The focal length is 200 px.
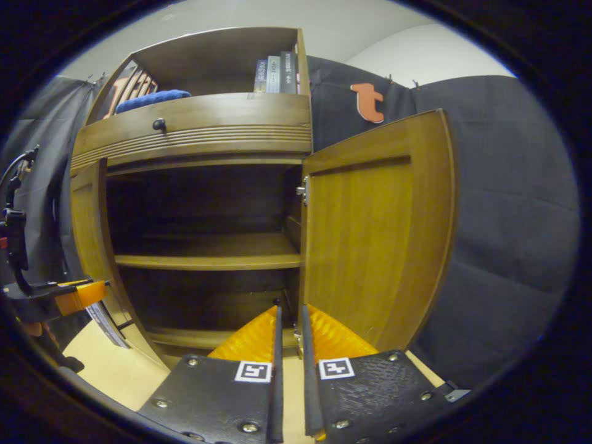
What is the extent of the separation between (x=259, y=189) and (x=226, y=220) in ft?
0.49

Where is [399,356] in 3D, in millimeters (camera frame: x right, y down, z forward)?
(47, 67, 60)

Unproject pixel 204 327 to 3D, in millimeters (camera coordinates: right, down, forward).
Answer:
(-234, 311, 404)

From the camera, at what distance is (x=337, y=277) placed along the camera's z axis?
22.2cm

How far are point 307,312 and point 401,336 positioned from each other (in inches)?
3.12

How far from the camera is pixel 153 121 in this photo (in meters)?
0.23

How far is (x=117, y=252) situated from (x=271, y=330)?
0.45 metres

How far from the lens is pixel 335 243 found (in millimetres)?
226

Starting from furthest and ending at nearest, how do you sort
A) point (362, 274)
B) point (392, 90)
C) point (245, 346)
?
point (392, 90)
point (362, 274)
point (245, 346)

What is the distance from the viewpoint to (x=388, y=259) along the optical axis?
0.14m

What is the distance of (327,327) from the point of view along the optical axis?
0.340ft

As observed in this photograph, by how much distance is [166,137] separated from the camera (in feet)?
0.81

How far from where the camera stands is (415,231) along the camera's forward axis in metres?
0.11

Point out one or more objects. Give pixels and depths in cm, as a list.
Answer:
- blue cloth (153, 98): 24.2 cm
- dark knob (159, 124): 22.6 cm

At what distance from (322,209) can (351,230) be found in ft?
0.24

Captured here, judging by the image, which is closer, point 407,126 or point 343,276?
point 407,126

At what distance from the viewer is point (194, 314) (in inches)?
18.06

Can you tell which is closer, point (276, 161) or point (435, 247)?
point (435, 247)
